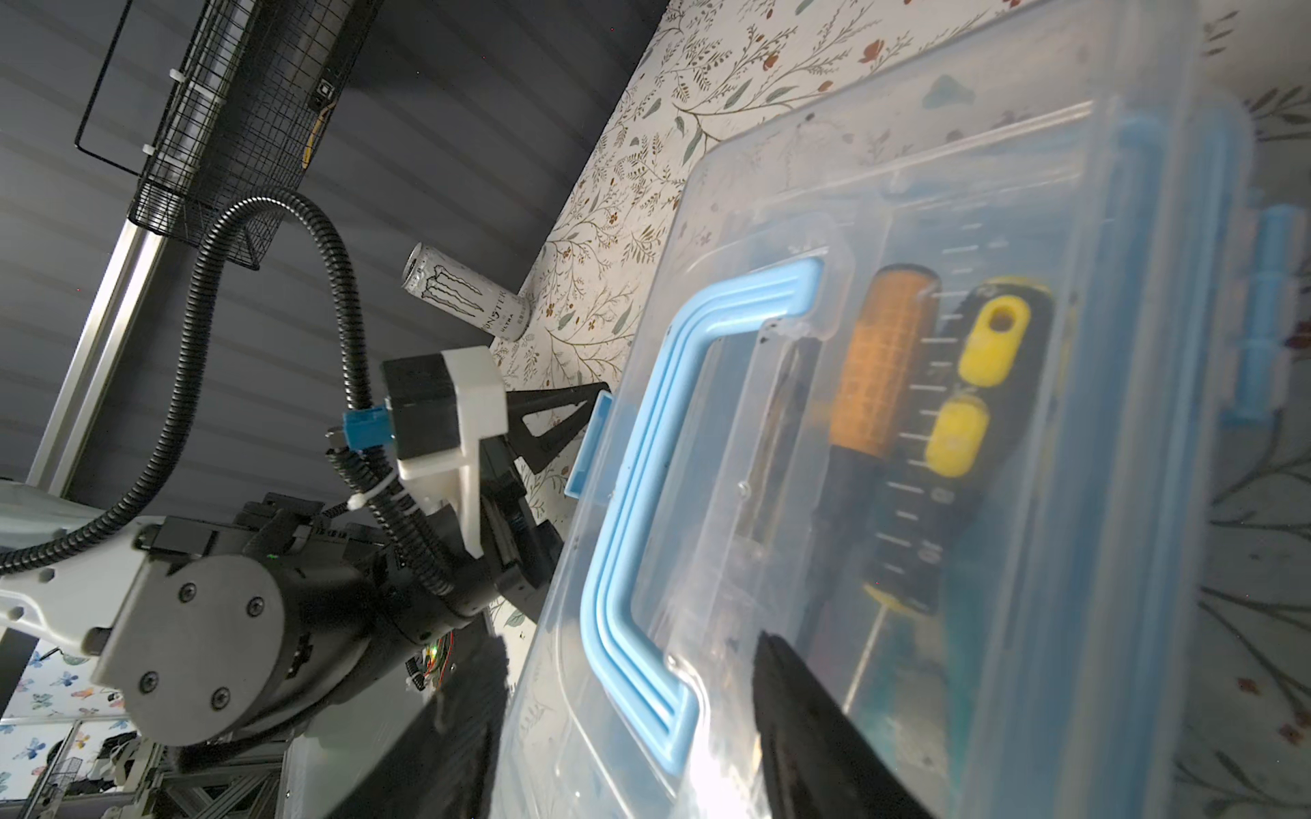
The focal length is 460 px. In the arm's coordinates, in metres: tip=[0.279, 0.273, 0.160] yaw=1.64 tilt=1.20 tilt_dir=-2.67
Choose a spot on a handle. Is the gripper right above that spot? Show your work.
Handle: pixel (639, 439)
Going straight down, the gripper lands at: (895, 683)
Offset right in the picture ≈ -0.026 m
Offset up in the picture ≈ 0.070 m
Picture right, in the arm's axes = (cos(yaw), sin(yaw)) = (cos(1.64), sin(1.64)) = (-0.069, 0.998)
Picture up, in the arm's axes = (-sin(yaw), cos(yaw)) = (-0.998, -0.069)
Move = offset right × picture right + offset up × picture up = -0.026 × (-0.069, 0.998) + 0.070 × (-0.998, -0.069) = (-0.068, -0.031) m
Goal = tip + move = (0.279, 0.273) + (-0.068, -0.031) = (0.211, 0.242) m
Distance to move = √((-0.068)² + (-0.031)²) = 0.075 m
Lined up (within 0.02 m)? 0.075 ≥ 0.02, so no
